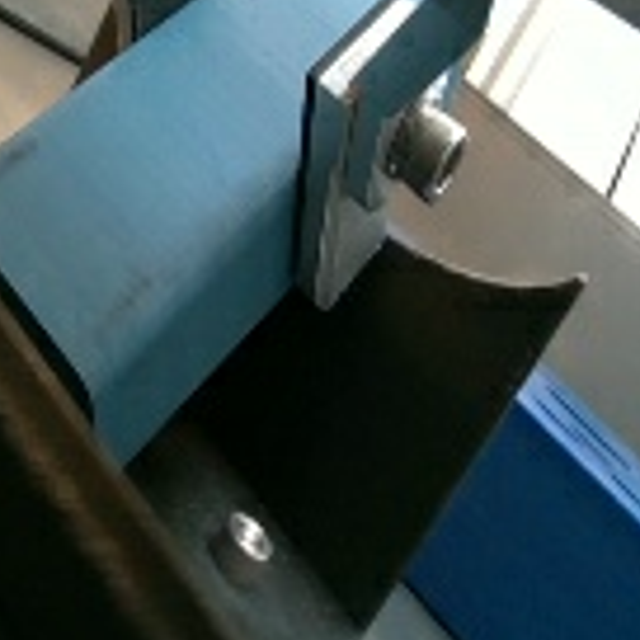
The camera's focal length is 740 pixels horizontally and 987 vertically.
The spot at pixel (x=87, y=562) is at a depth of 2.4 inches.
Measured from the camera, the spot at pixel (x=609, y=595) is 7.8 inches away.
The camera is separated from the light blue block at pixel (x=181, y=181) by 4.5 inches.
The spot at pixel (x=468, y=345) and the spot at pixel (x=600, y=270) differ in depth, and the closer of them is the spot at pixel (x=468, y=345).
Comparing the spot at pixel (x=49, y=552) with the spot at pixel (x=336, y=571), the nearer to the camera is the spot at pixel (x=49, y=552).
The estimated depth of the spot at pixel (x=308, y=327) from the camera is 6.2 inches.
